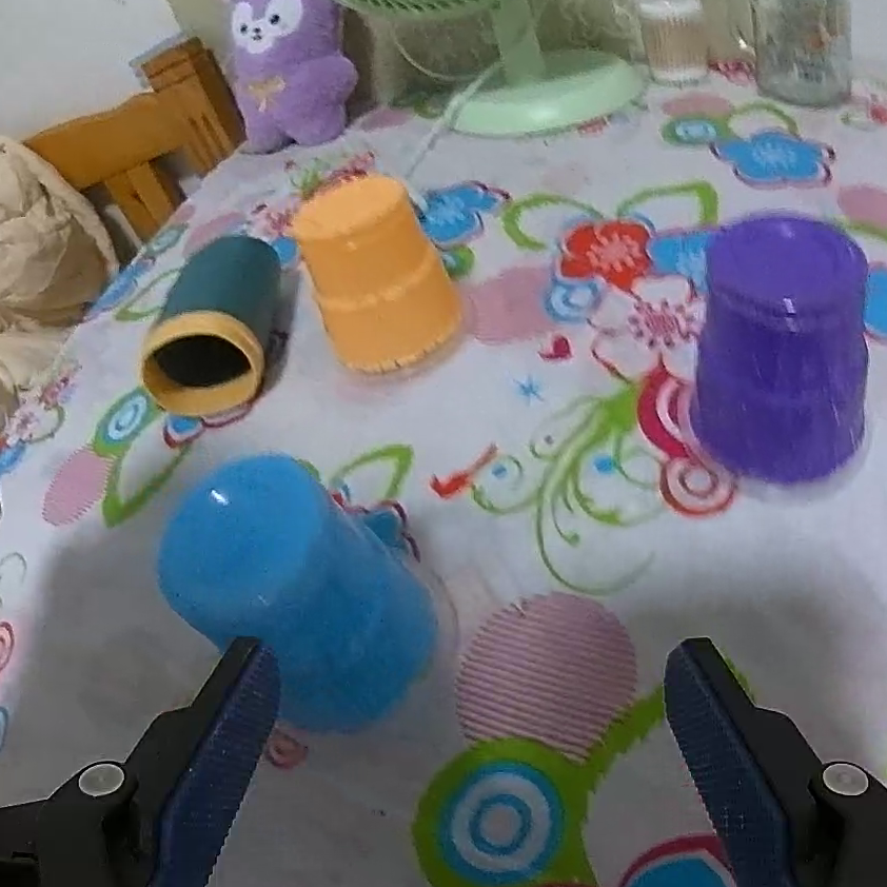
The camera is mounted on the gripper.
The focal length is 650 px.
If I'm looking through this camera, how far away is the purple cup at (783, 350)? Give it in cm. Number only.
17
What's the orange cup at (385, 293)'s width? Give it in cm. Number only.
6
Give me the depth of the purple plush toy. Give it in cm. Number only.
50
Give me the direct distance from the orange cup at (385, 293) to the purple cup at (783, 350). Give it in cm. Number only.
17
